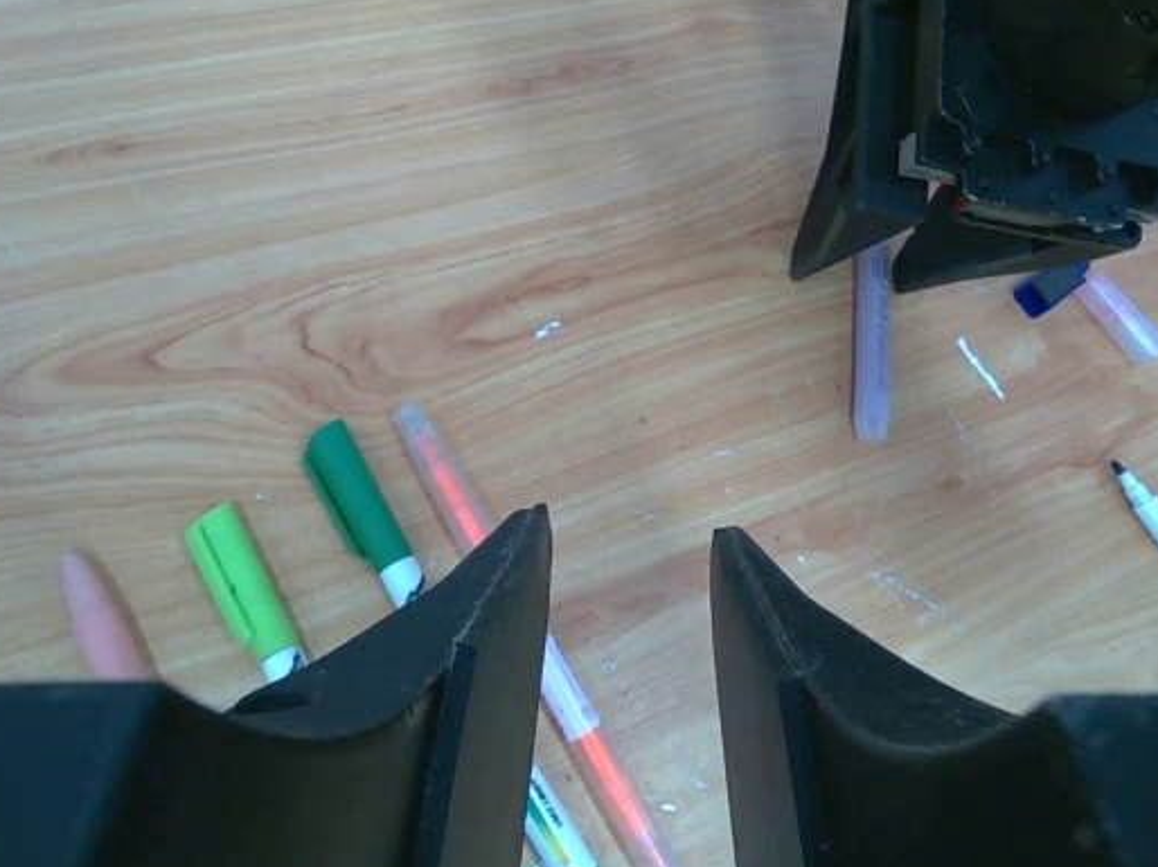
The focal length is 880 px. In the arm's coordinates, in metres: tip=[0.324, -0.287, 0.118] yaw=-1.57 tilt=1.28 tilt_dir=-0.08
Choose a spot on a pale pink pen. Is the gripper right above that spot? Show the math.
Pale pink pen: at (104, 636)
Spot straight below the gripper: (530, 636)
Error right in the picture ≈ -0.104 m
Error up in the picture ≈ -0.008 m
Picture right, in the arm's axes = (cos(yaw), sin(yaw)) = (cos(-1.57), sin(-1.57)) = (0.001, -1.000)
Picture up, in the arm's axes = (-sin(yaw), cos(yaw)) = (1.000, 0.001)
Move = error right × picture right + error up × picture up = -0.104 × (0.001, -1.000) + (-0.008) × (1.000, 0.001) = (-0.008, 0.104) m
Target = tip + move = (0.324, -0.287) + (-0.008, 0.104) = (0.316, -0.183) m
Length of the move = √((-0.008)² + 0.104²) = 0.104 m
Lined up (within 0.02 m)? 0.104 ≥ 0.02, so no
